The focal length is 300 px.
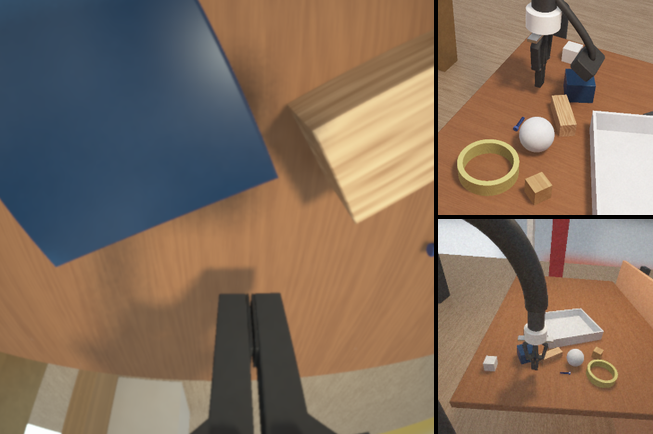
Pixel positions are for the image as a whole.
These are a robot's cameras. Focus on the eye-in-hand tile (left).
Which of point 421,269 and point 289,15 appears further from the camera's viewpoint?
point 421,269

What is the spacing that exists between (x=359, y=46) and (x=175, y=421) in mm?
1980

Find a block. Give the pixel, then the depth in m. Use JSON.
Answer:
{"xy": [414, 110], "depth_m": 0.052}

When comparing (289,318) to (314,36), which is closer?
(314,36)

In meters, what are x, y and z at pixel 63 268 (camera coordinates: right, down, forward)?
(-0.066, 0.022, 0.116)

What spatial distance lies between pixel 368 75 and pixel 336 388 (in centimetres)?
246.6

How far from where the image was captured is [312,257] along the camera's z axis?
0.11m

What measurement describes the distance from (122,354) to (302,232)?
122 millimetres

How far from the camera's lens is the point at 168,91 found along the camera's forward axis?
0.04 meters

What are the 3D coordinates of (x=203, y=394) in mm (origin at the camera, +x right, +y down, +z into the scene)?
(-101, 1285, 1895)

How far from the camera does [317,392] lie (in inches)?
75.58

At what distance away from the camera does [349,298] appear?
125 millimetres

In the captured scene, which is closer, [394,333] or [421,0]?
[421,0]

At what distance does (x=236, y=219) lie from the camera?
3.98 inches

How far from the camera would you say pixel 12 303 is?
13.4 cm

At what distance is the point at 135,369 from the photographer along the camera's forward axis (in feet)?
0.54

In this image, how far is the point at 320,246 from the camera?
0.11 m

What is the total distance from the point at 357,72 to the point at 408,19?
0.03m
